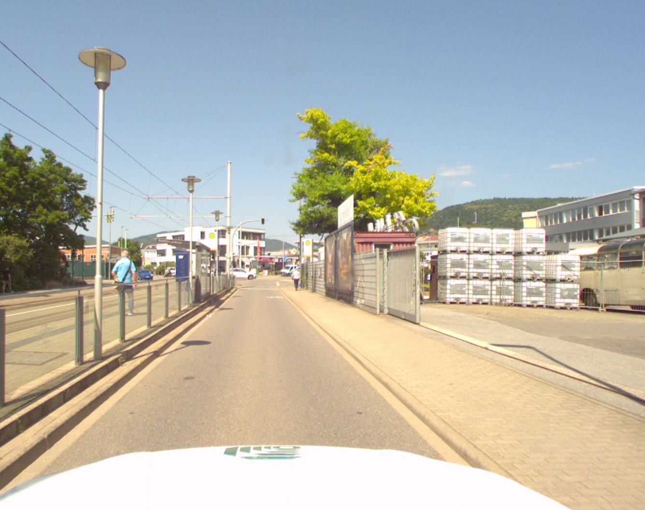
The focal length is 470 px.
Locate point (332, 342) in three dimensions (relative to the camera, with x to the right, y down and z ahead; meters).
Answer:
(0.13, 1.82, 9.94)

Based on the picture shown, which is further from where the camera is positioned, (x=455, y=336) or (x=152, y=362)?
(x=455, y=336)

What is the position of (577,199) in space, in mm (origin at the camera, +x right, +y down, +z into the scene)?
(38280, -8379, 79277)

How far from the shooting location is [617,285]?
20.5 metres

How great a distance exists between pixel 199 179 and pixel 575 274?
15.9 m

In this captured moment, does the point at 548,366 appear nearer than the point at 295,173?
Yes

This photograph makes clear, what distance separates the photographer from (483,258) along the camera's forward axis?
22.2m

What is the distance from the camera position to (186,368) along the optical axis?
730cm

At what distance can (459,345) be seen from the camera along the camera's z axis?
9077mm

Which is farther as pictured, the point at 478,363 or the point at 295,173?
the point at 295,173

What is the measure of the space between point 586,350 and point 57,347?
9.49 meters

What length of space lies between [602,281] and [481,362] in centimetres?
1644

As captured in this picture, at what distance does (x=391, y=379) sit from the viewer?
636 centimetres

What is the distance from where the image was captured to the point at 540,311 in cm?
1793

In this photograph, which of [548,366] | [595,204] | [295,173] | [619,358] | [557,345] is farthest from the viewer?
[595,204]

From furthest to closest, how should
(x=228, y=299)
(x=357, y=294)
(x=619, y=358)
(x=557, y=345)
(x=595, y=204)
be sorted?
(x=595, y=204) → (x=228, y=299) → (x=357, y=294) → (x=557, y=345) → (x=619, y=358)

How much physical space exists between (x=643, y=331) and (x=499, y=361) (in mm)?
7241

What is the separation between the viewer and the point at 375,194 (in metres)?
33.8

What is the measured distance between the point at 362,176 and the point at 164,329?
2397 centimetres

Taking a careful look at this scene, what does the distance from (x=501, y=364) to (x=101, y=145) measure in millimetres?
6745

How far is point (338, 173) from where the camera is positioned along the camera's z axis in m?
35.9

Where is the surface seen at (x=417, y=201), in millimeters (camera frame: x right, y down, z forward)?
(6295, -3636, 33963)

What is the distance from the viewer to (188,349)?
9.04 metres
